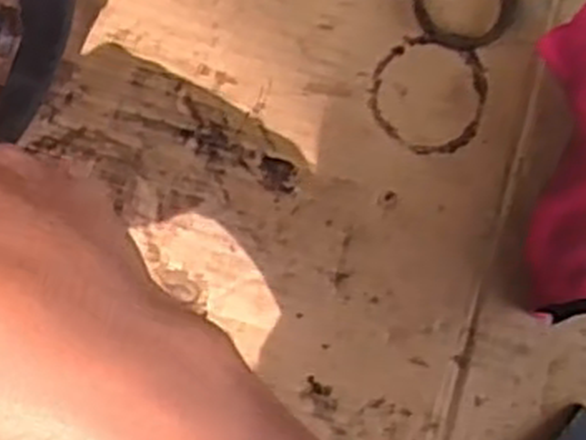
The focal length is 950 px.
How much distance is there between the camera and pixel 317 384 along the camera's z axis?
456 millimetres

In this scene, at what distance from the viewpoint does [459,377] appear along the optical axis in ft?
1.516

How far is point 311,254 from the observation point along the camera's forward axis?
1.502ft

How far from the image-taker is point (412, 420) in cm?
45.9

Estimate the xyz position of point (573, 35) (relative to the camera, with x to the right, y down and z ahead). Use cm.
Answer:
(13.2, -8.7, 44.9)

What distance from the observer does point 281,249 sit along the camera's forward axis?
457mm

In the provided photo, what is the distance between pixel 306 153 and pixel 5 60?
0.159m

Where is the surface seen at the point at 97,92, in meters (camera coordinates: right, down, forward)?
(-0.094, -0.061, 0.451)

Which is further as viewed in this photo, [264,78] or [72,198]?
[264,78]

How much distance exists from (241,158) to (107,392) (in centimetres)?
25.0

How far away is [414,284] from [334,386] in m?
0.062

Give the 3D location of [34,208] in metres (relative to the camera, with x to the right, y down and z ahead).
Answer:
(-0.070, -0.003, 0.254)

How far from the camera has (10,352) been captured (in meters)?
0.222

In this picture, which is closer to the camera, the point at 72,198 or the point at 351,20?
the point at 72,198

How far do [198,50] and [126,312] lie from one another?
0.246 m

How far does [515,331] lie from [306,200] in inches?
4.75

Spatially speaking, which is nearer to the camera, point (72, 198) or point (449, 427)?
point (72, 198)

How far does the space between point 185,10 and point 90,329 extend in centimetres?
26.0

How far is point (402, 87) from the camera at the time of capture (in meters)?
0.467

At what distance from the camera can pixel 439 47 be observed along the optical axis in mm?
470

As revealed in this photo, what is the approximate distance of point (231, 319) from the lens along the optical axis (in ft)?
1.491
